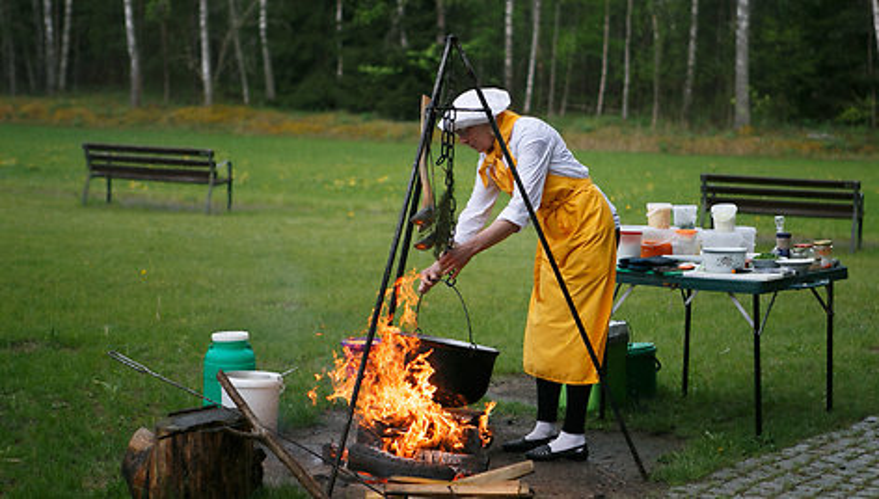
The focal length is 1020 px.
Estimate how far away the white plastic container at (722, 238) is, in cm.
615.6
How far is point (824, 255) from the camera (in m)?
6.211
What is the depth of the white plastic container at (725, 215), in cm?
616.0
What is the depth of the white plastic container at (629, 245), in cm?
628.9
